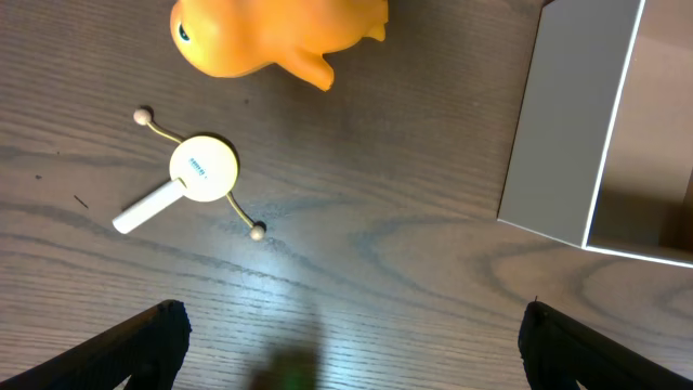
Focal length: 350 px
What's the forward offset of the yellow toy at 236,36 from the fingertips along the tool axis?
about 0.162 meters

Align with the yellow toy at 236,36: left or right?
left

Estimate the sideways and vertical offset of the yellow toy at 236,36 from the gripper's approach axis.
left 0.068 meters, up 0.065 meters

